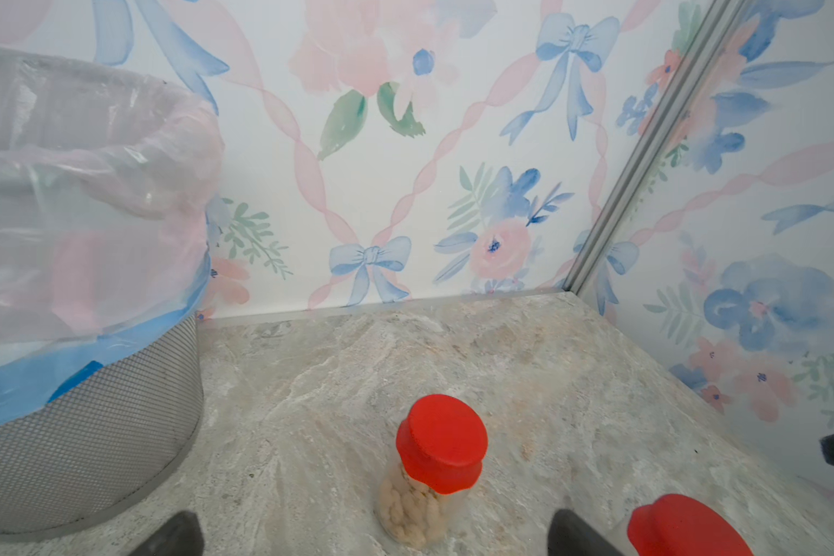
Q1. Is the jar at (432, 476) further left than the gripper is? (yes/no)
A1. No.

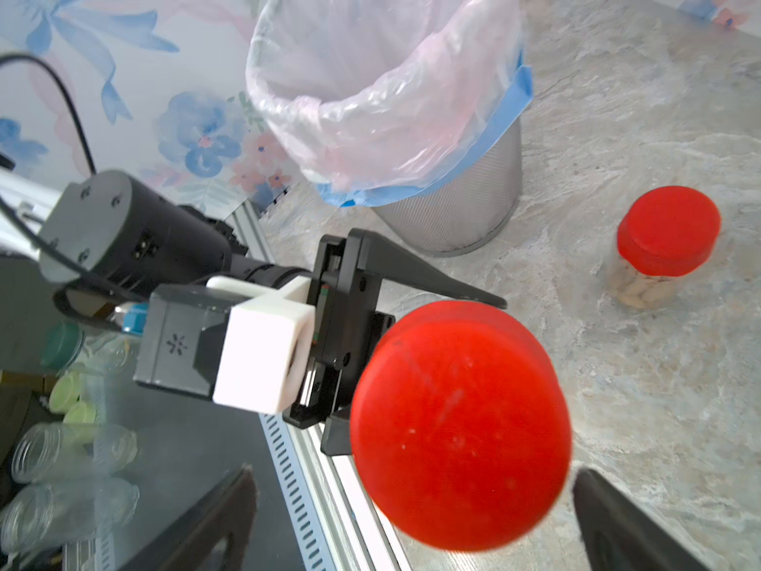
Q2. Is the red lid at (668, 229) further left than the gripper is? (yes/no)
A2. No.

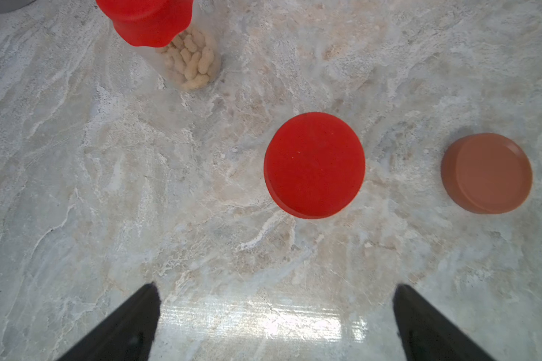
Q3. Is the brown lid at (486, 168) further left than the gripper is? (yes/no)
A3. No.

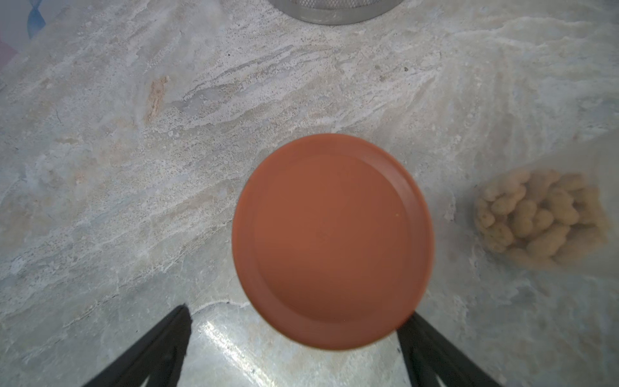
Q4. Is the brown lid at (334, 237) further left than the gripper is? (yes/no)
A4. No.

